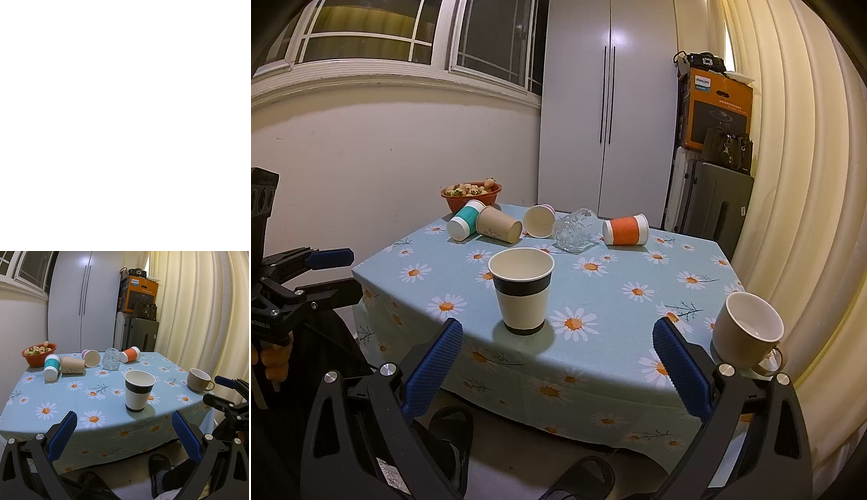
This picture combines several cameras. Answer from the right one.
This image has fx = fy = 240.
Not the length, the width: how wide is the orange cup at 626,230? Roughly is fine. 64 millimeters
